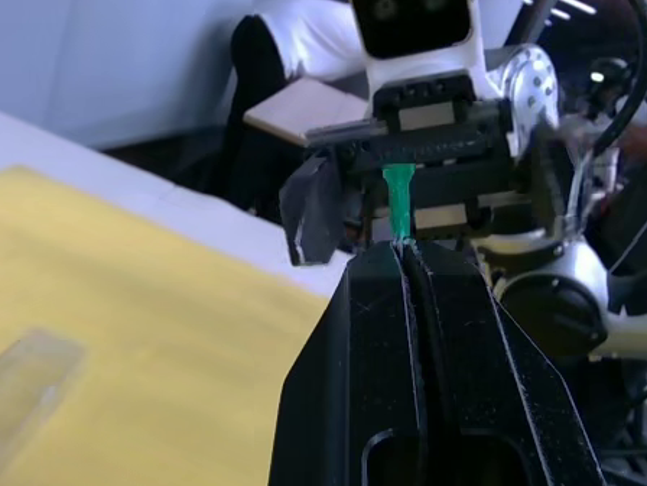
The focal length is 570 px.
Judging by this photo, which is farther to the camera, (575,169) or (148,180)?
(148,180)

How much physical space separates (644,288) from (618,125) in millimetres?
175

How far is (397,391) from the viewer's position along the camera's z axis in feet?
0.20

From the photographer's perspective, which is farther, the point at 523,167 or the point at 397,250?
the point at 523,167

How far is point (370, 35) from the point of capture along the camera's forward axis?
0.667 feet

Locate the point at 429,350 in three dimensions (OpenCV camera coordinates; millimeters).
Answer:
(12, 12, 66)

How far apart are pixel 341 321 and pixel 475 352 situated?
16 millimetres

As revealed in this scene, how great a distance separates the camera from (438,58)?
20.1cm

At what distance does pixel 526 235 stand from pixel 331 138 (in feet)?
0.55

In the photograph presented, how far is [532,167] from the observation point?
0.665ft

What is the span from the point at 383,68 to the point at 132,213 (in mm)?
442

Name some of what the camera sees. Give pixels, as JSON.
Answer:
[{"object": "clear cover", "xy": [0, 401]}]

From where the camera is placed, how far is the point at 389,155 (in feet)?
0.67

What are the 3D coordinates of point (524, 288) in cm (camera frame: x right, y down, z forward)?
(11.9, 2.7, 33.4)

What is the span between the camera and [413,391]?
0.06 metres

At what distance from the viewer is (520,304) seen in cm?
33.7

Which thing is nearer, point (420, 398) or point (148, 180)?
point (420, 398)

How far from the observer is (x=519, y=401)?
61 millimetres
